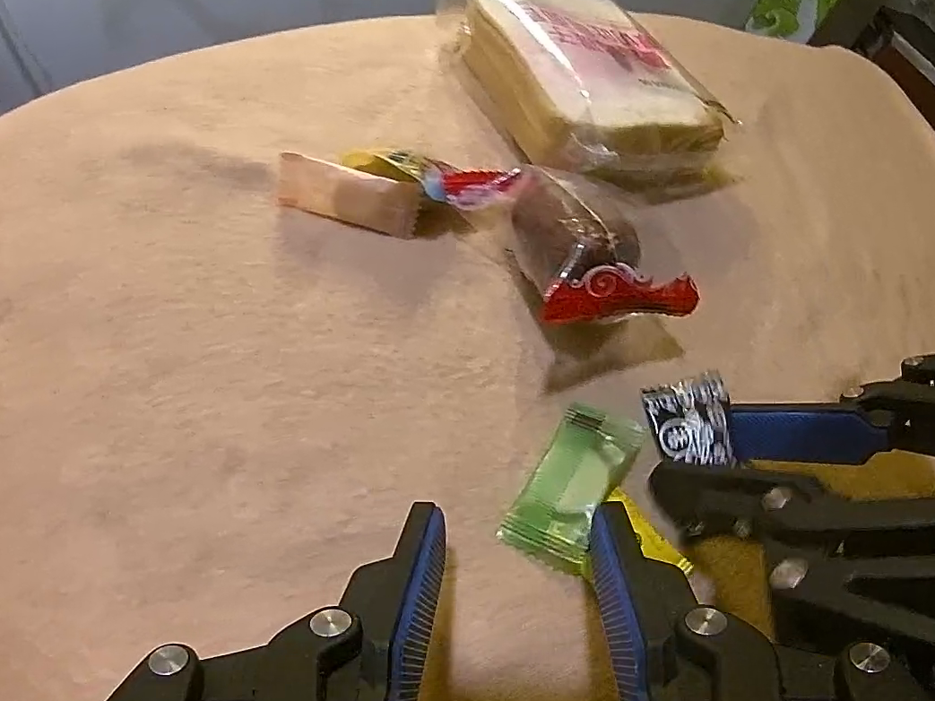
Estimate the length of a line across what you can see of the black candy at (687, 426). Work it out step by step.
Real span ≈ 2.5 cm
Edge pixels: (653, 435), (730, 416)
Span in the image = √((730 − 653)² + (435 − 416)²) = 79 px
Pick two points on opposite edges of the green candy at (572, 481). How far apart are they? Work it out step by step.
Real span ≈ 4.8 cm
Edge pixels: (540, 562), (601, 411)
Span in the image = √((601 − 540)² + (562 − 411)²) = 163 px
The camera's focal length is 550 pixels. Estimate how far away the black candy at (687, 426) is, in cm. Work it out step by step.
Distance from the camera = focal length × real span / span in the image = 550 × 2.5 / 79 = 17.4 cm
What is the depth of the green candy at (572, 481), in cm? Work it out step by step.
Distance from the camera = focal length × real span / span in the image = 550 × 4.8 / 163 = 16.2 cm
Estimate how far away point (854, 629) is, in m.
0.071
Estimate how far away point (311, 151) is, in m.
0.180
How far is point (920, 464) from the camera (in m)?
0.195
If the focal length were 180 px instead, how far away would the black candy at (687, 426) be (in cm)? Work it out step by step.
Distance from the camera = focal length × real span / span in the image = 180 × 2.5 / 79 = 5.7 cm
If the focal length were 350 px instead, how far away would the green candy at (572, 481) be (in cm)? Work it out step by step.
Distance from the camera = focal length × real span / span in the image = 350 × 4.8 / 163 = 10.3 cm
